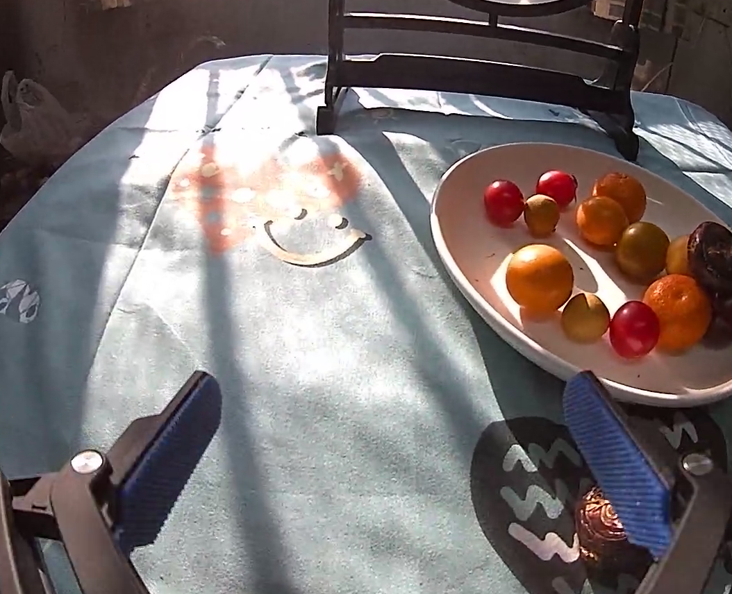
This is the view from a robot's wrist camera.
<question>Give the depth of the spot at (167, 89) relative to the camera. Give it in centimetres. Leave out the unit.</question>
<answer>48.6</answer>
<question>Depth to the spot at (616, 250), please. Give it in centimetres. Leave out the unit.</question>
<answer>24.9</answer>
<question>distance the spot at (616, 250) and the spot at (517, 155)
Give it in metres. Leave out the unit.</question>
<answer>0.119</answer>
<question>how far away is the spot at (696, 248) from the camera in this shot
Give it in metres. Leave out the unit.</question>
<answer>0.187</answer>
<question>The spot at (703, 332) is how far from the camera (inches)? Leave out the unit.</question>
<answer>7.4</answer>
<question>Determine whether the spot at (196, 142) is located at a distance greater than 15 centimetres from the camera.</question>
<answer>Yes</answer>
